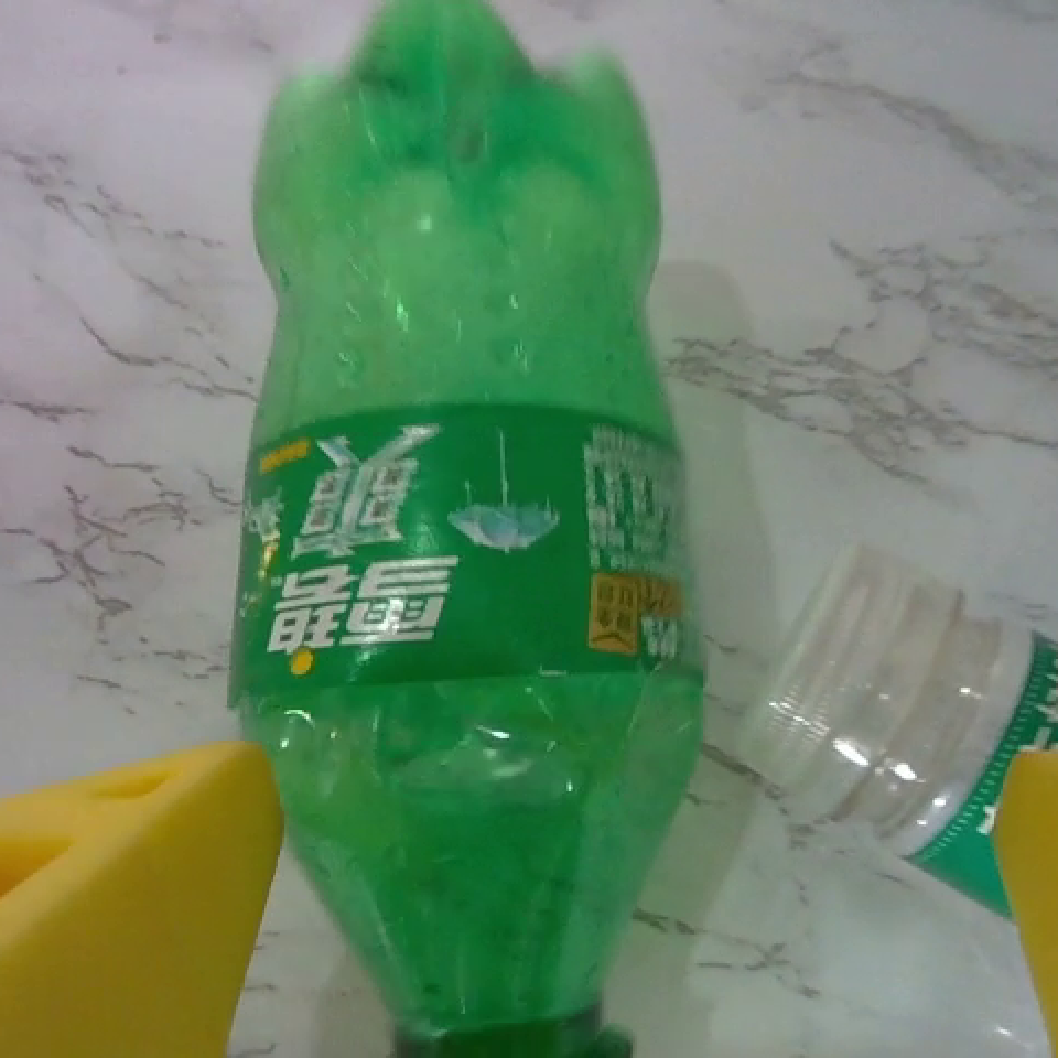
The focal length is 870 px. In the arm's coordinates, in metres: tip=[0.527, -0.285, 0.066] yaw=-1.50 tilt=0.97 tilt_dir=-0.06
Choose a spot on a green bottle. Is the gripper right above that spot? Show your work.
Green bottle: pixel (468, 640)
Going straight down, the gripper lands at: (638, 794)
Gap right in the picture: about -0.019 m
Gap up in the picture: about 0.013 m
Picture right, in the arm's axes = (cos(yaw), sin(yaw)) = (cos(-1.50), sin(-1.50)) = (0.071, -0.997)
Picture up, in the arm's axes = (-sin(yaw), cos(yaw)) = (0.997, 0.071)
Move = gap right * picture right + gap up * picture up = -0.019 * (0.071, -0.997) + 0.013 * (0.997, 0.071) = (0.012, 0.020) m
Target = tip + move = (0.527, -0.285) + (0.012, 0.020) = (0.539, -0.265) m
Distance to move = sqrt(0.012^2 + 0.020^2) = 0.023 m
Lined up (within 0.02 m)? 0.023 >= 0.02, so no
